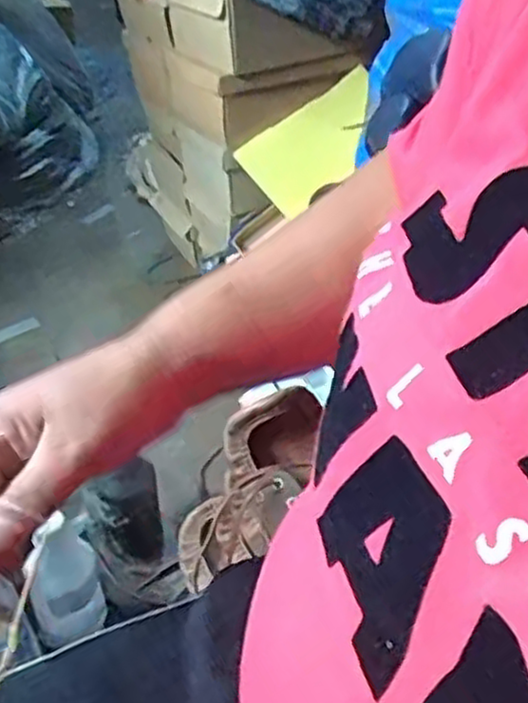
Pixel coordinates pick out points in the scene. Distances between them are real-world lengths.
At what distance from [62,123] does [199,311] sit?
1394 mm

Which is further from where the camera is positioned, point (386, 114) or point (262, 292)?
point (386, 114)

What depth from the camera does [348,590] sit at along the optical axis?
20.0 cm

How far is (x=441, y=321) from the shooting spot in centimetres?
19.1

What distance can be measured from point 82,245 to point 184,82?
414 mm

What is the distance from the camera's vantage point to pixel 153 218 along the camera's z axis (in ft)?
5.032

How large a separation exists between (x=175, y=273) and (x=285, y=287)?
103.6cm

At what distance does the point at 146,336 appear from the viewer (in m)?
0.362

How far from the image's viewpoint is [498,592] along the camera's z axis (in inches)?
5.87

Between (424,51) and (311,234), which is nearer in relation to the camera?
(311,234)

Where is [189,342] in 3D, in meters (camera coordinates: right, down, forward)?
(-0.035, -0.004, 0.359)

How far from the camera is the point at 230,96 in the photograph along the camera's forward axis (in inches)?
39.53

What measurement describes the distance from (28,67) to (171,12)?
0.585 metres

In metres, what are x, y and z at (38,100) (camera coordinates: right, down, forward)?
(-0.462, -0.519, 1.561)

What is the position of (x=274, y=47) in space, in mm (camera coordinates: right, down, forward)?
(15, -409, 994)

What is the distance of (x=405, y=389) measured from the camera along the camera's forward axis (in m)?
0.191

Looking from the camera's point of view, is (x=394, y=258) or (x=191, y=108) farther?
(x=191, y=108)

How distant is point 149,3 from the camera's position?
1.081 meters

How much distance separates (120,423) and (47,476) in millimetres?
38

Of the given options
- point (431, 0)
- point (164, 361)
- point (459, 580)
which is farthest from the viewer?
point (431, 0)

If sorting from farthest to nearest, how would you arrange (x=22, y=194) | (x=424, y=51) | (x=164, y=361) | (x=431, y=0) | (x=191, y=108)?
(x=22, y=194)
(x=191, y=108)
(x=431, y=0)
(x=424, y=51)
(x=164, y=361)

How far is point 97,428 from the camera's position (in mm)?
342

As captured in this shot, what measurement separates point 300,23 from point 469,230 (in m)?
0.885
